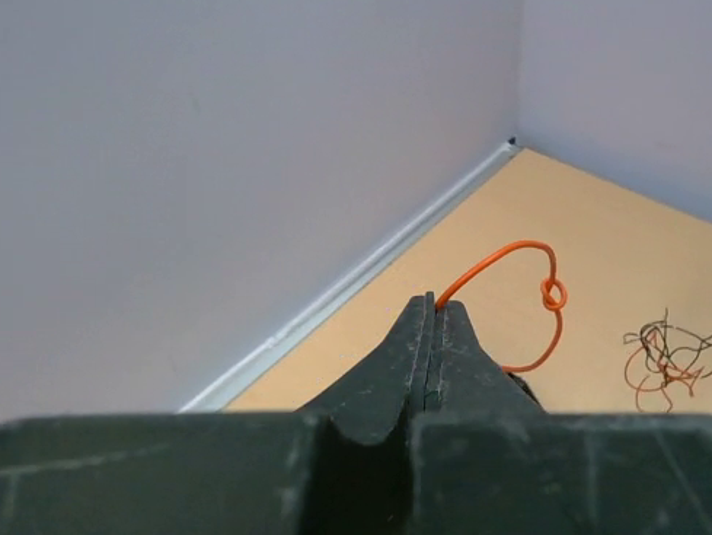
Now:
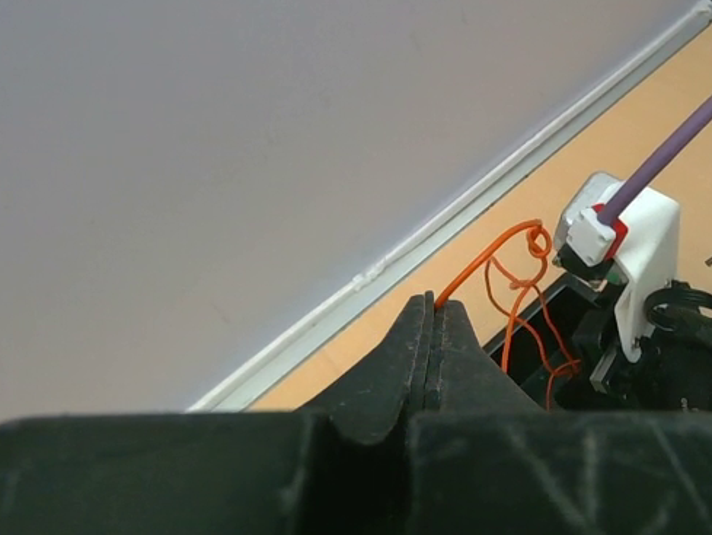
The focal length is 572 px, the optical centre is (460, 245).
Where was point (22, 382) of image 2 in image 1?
[29, 414]
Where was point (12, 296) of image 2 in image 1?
[43, 344]
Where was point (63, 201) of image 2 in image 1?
[92, 277]
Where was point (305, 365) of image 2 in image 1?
[233, 403]
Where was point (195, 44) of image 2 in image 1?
[189, 178]
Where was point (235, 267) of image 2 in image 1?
[187, 328]
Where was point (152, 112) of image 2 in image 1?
[156, 219]
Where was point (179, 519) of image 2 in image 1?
on the gripper
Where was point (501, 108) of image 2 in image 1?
[372, 217]
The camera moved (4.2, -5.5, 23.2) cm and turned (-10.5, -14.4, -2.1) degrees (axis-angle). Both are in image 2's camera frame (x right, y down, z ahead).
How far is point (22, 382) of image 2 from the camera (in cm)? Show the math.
In image 1: (29, 414)
Lens distortion: small
Without the rotation = (29, 414) rotated by (10.5, 14.4, 2.1) degrees = (228, 279)
Shift in x = 228 - 22 = 206 px
Pixels from centre = 228 - 460 = -232 px
Depth = (focal length × move right - pixels from centre × move ahead) / shift = (572 × 4.2 - (-232) × 23.2) / 206 = (2402.4 - (-5382.4)) / 206 = 7784.8 / 206 = 37.8 cm
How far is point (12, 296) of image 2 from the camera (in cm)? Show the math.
In image 1: (43, 344)
Lens distortion: small
Without the rotation = (43, 344) rotated by (10.5, 14.4, 2.1) degrees = (235, 221)
Shift in x = 235 - 12 = 223 px
Pixels from centre = 235 - 460 = -225 px
Depth = (focal length × move right - pixels from centre × move ahead) / shift = (572 × 4.2 - (-225) × 23.2) / 223 = (2402.4 - (-5220)) / 223 = 7622.4 / 223 = 34.2 cm
